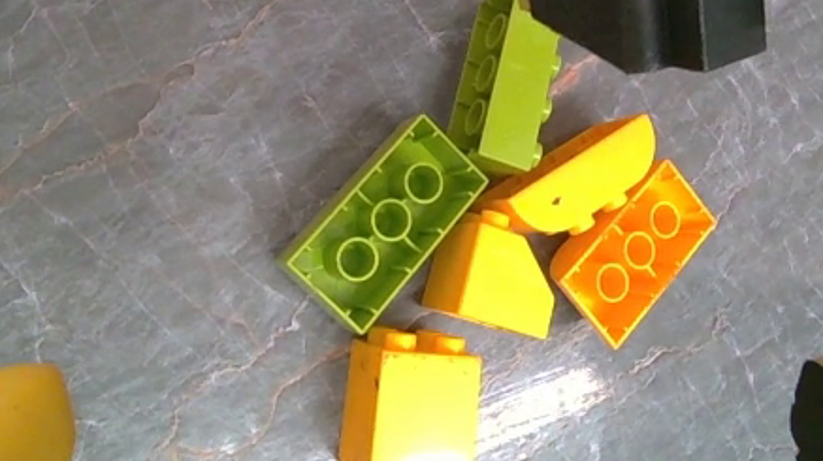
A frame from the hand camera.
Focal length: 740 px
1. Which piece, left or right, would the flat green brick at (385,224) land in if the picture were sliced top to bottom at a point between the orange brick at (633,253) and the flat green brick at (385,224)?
Left.
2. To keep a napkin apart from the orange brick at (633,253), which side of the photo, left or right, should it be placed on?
Left.
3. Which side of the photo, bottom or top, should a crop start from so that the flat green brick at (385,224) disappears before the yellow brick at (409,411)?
Top.
